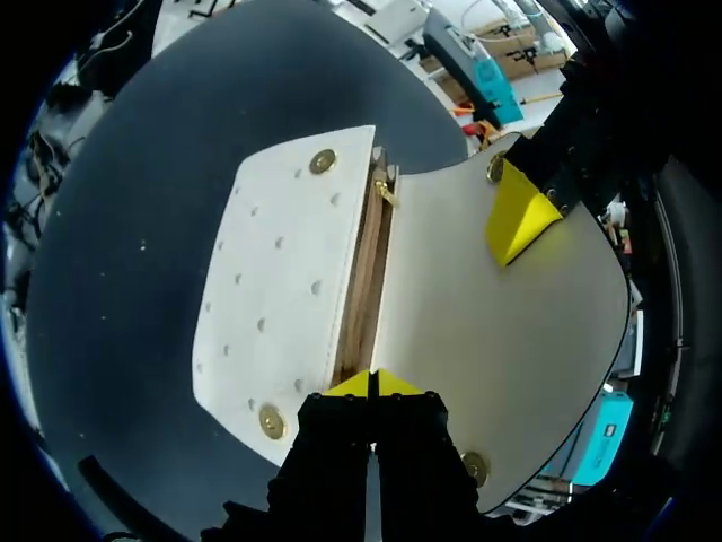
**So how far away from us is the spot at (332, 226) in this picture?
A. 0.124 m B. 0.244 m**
A.

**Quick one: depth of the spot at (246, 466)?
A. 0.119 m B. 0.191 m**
B.

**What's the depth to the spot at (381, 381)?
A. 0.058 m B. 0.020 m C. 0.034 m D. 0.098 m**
D.

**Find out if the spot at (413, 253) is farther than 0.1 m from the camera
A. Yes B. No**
A.

